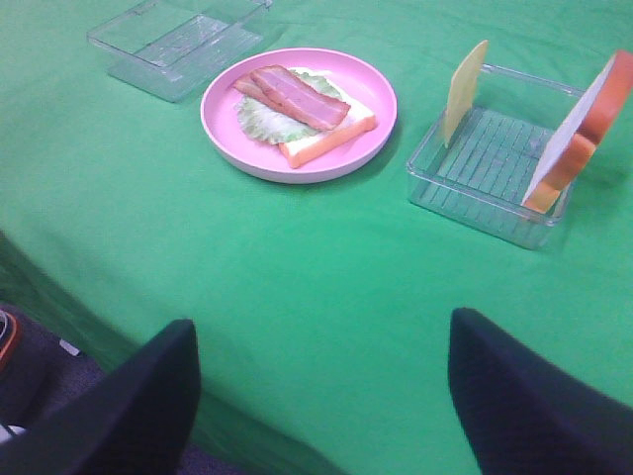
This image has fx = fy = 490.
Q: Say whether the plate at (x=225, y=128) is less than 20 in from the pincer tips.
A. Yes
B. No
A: A. Yes
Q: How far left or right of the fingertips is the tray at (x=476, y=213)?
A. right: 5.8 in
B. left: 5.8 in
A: A. right: 5.8 in
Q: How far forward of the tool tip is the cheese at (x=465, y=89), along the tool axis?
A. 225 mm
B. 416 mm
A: B. 416 mm
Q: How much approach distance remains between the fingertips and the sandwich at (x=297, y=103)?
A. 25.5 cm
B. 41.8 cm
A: B. 41.8 cm
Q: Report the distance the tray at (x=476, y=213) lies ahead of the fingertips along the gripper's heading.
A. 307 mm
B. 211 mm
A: A. 307 mm
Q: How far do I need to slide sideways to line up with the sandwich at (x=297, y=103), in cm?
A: left: 1.1 cm
